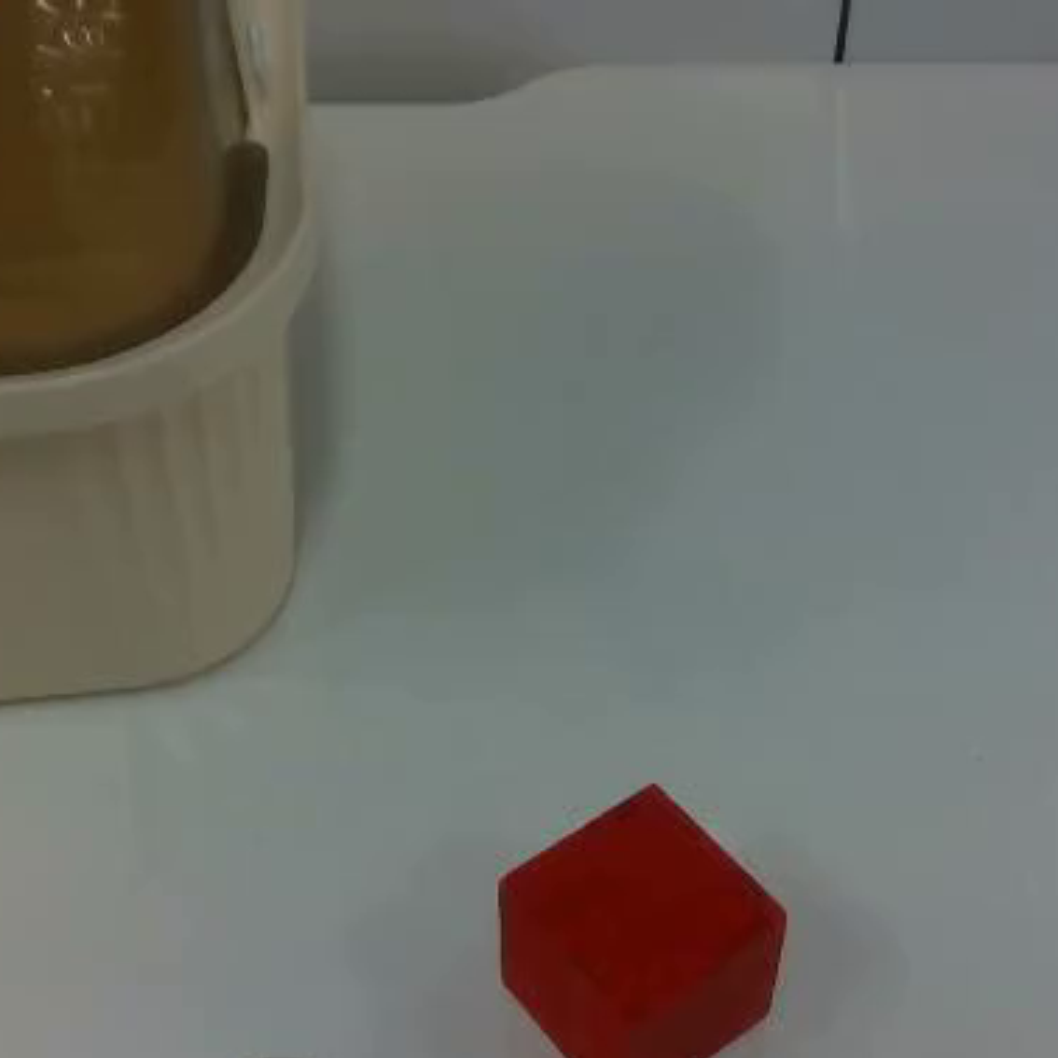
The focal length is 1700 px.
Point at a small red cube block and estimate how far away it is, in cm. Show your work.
Position in the image: (639, 939)
Endpoints: (564, 840), (720, 1048)
Size in pixels = √((720 - 564)² + (1048 - 840)²) = 260 px
True size ≈ 6.4 cm
Depth = focal length · true size / size in pixels = 1700 · 6.4 / 260 = 41.8 cm
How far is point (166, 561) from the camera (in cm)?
47.2
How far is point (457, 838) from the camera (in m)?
0.474
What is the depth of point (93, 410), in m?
0.414
